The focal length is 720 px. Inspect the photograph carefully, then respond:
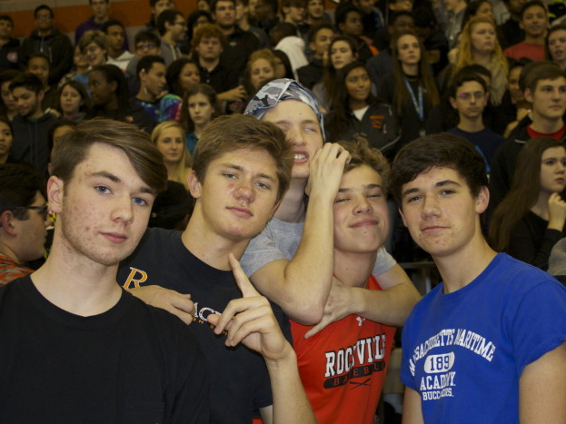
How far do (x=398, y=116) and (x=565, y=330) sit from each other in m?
5.58

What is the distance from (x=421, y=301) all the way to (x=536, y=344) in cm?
75

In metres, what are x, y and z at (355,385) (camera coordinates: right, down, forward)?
(0.34, 0.80, 3.34)

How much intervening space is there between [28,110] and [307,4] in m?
4.43

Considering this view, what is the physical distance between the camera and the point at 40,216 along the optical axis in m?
4.45

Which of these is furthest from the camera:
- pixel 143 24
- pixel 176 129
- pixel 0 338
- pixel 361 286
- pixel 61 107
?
pixel 143 24

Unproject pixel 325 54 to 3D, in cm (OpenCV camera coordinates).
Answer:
(51, -187, 861)

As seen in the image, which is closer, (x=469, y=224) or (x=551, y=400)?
(x=551, y=400)

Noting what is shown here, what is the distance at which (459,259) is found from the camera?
2.88 m

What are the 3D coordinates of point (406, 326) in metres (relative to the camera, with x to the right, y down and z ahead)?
(0.53, 0.50, 3.13)

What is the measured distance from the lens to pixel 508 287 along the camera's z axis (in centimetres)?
264

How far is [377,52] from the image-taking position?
975 centimetres

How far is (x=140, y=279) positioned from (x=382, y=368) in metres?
1.26

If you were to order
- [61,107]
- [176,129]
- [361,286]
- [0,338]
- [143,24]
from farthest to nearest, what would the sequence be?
1. [143,24]
2. [61,107]
3. [176,129]
4. [361,286]
5. [0,338]

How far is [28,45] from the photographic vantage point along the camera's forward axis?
40.9 ft

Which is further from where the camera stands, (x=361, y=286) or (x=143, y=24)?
(x=143, y=24)

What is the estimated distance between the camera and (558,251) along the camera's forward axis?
3.09 meters

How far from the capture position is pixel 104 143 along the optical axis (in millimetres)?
2539

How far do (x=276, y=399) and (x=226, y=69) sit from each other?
6.90 metres

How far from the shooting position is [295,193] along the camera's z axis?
353 cm

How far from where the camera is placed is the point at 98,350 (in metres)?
2.32

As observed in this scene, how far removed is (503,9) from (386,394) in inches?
309

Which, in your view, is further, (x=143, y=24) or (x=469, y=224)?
(x=143, y=24)
